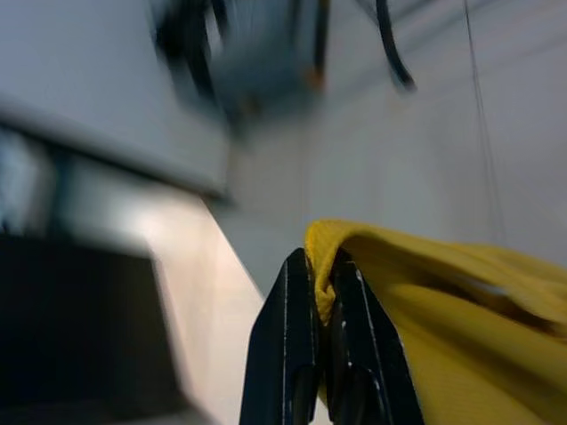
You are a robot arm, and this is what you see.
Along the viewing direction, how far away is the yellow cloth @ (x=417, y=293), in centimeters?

10.5 cm.

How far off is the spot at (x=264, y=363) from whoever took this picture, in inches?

2.7 in.

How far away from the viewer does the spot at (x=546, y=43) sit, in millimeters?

795 mm.

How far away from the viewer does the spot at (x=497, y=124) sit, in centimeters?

79.7 cm.

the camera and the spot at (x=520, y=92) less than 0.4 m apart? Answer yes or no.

No.

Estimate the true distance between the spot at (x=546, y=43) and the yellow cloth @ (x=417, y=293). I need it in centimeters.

97.1 cm.

